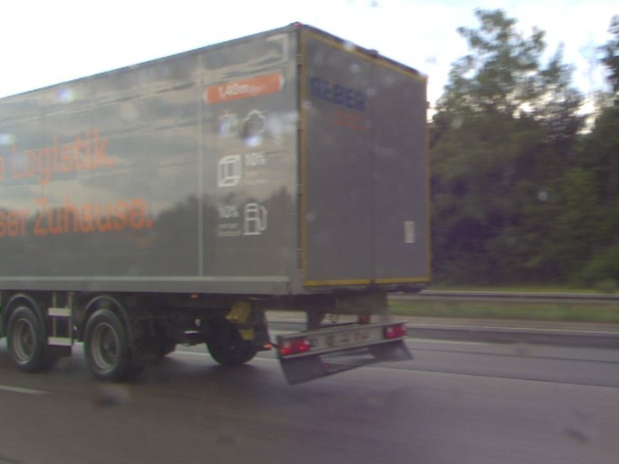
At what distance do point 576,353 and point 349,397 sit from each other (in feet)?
18.3

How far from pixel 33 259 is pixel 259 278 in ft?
13.7

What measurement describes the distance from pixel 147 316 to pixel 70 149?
282cm

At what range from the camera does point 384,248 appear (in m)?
7.13

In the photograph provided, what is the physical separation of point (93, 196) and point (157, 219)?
1.50 metres

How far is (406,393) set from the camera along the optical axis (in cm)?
808

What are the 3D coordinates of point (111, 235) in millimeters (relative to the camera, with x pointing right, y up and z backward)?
(-2500, -61, -9826)

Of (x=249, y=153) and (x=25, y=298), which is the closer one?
(x=249, y=153)

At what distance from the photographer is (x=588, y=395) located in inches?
306

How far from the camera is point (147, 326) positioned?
30.2ft

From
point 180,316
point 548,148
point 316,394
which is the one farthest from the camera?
point 548,148

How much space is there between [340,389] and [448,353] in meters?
1.39

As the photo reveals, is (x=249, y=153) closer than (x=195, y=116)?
Yes

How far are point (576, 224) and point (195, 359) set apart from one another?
24.6 meters

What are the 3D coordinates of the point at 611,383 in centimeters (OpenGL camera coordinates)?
(388, -188, -842)

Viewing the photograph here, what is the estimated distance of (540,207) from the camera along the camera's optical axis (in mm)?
32028

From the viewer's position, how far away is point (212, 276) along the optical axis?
8562mm

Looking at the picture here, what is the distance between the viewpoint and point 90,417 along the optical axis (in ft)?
25.2

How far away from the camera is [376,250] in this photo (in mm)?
7048

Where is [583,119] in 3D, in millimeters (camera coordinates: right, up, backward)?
(13764, 5514, -33621)

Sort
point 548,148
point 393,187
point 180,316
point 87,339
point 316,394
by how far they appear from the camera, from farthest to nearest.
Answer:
point 548,148 → point 87,339 → point 180,316 → point 316,394 → point 393,187

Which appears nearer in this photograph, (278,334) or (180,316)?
(180,316)

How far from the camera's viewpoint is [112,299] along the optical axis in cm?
964
